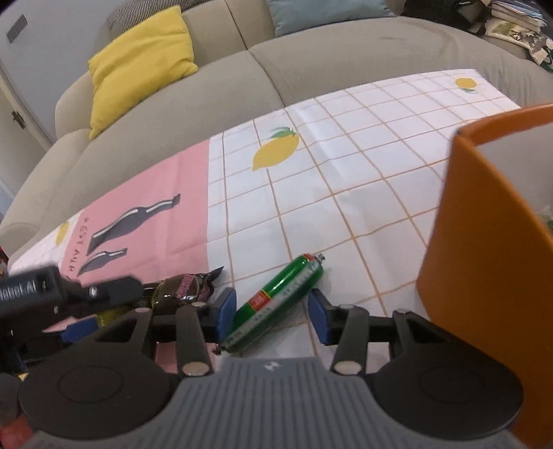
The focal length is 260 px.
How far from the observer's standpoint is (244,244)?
0.715ft

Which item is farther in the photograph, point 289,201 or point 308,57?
point 308,57

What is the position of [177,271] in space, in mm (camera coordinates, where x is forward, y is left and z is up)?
(224, 88, -35)

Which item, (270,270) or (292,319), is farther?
(270,270)

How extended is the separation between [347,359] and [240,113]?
16.44 inches

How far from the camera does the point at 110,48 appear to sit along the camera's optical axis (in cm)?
63.5

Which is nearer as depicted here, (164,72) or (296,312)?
(296,312)

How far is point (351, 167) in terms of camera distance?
0.765ft

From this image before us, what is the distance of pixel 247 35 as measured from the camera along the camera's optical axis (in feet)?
2.513

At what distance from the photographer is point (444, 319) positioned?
0.371 feet

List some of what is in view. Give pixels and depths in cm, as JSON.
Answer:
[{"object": "green sausage stick", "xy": [276, 304], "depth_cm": 13.8}, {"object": "orange box", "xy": [484, 276], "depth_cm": 7.0}, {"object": "checked tablecloth", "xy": [363, 165], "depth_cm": 23.0}]

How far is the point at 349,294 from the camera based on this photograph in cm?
16.4

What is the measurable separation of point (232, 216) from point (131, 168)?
29.9 cm

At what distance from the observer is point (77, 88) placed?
0.770 metres

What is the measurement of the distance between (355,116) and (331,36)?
453 mm

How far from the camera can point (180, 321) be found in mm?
82

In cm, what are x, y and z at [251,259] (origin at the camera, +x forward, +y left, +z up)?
(20.7, 1.8, -2.1)

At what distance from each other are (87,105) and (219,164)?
102.0cm
